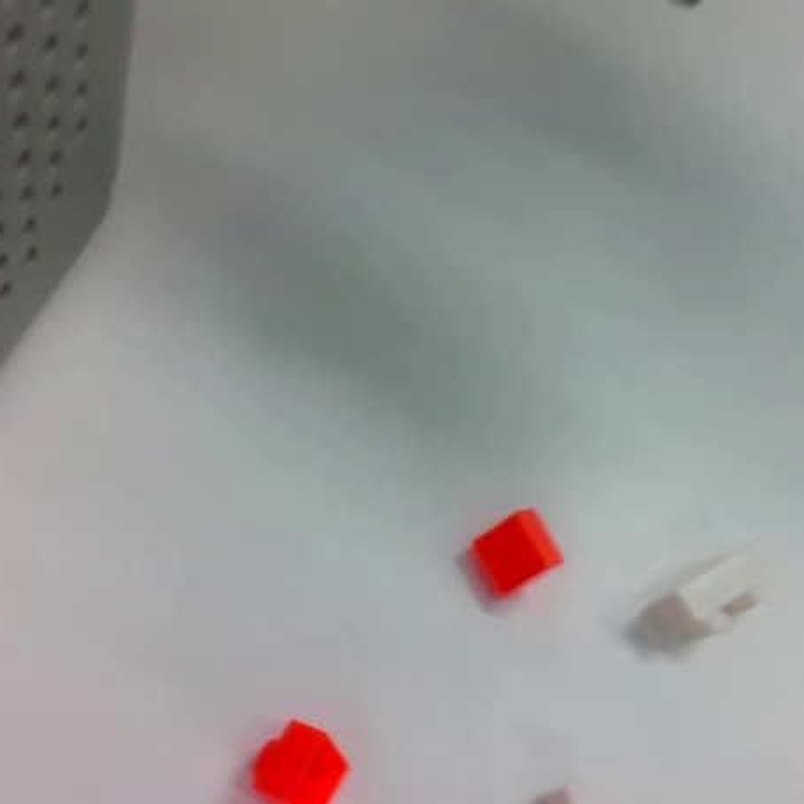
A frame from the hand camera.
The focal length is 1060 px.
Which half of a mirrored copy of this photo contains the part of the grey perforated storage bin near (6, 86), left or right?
Right.
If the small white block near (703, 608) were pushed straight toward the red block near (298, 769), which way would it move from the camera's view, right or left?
Left.
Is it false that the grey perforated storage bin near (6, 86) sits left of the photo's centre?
No.
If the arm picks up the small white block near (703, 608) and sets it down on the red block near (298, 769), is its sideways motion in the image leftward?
Yes.
